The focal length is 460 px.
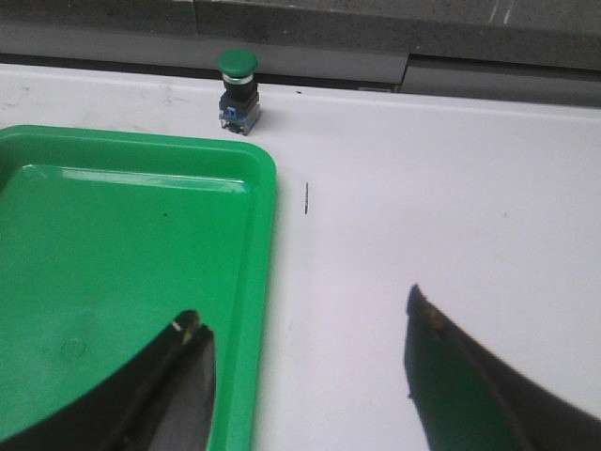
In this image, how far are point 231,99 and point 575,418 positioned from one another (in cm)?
41.8

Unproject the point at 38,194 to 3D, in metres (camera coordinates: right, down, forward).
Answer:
(-0.226, -0.017, 0.407)

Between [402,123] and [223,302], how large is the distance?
0.917 feet

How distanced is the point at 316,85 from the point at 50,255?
0.330m

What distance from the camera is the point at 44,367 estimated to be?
317 mm

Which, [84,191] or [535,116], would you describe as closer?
[84,191]

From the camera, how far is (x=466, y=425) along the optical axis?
0.078 metres

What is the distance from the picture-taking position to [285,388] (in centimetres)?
32.1

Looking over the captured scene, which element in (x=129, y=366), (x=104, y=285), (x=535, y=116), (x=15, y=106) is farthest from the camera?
(x=535, y=116)

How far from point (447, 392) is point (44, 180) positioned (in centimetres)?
42.2

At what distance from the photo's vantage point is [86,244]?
37.9 cm

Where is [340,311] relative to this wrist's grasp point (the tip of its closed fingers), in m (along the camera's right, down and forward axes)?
(0.030, 0.044, 0.244)

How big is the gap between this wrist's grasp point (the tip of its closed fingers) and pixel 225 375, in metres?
0.218

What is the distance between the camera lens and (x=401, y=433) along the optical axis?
1.014 feet

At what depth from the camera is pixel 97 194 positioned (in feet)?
1.351

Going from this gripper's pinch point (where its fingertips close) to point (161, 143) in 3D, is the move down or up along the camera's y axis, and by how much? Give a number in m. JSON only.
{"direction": "up", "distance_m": 0.096}

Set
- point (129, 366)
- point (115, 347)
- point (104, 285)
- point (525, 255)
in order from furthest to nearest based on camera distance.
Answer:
point (525, 255) → point (104, 285) → point (115, 347) → point (129, 366)

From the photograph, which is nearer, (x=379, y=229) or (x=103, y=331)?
(x=103, y=331)

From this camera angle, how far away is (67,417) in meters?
0.069

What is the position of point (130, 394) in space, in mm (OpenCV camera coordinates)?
(-27, 29, 75)

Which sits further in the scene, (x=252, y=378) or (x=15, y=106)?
(x=15, y=106)

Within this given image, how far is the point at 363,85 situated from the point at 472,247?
23.3 centimetres

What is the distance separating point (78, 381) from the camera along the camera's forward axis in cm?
31.4

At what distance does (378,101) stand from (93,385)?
394 mm

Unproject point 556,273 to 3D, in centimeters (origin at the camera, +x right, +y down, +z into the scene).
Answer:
(22.0, 5.0, 39.6)

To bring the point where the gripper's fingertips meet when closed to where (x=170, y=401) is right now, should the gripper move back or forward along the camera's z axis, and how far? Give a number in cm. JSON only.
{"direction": "back", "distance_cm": 3.2}

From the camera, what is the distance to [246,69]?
42.1 cm
